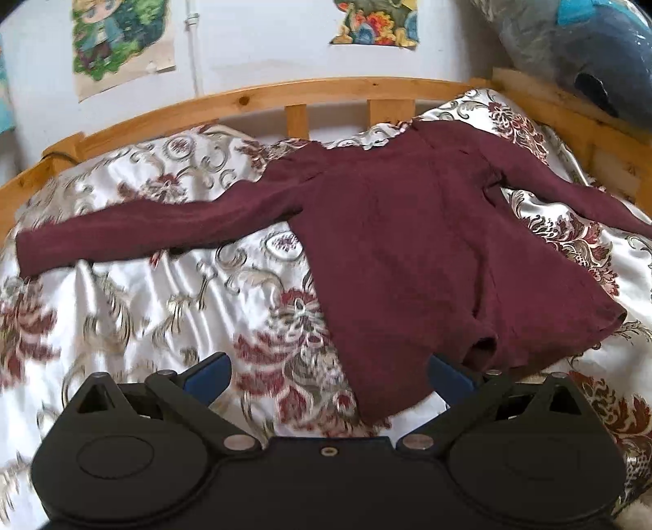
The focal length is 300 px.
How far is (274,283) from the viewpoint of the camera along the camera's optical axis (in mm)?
357

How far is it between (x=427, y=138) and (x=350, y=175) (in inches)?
8.04

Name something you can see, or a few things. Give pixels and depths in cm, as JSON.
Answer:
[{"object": "bed", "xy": [162, 294], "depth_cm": 32.3}]

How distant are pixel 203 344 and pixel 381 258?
0.225 metres

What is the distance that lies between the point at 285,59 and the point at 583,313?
74.7 centimetres

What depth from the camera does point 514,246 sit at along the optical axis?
0.357 metres

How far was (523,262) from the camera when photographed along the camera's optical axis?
0.336 m

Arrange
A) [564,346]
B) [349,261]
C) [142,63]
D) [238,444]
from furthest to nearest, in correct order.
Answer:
[142,63]
[349,261]
[564,346]
[238,444]

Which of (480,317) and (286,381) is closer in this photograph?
(286,381)

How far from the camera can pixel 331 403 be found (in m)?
0.238

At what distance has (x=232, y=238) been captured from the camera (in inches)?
15.96

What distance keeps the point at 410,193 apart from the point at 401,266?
0.170 meters

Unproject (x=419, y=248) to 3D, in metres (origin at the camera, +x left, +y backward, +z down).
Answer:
(-0.114, -0.373, -0.041)

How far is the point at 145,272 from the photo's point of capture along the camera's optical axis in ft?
1.089

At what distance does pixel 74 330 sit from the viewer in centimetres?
22.6

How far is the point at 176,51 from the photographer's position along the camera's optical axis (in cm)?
47.8

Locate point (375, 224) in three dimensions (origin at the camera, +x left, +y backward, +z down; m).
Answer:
(-0.065, -0.417, -0.079)

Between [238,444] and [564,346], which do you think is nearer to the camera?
[238,444]
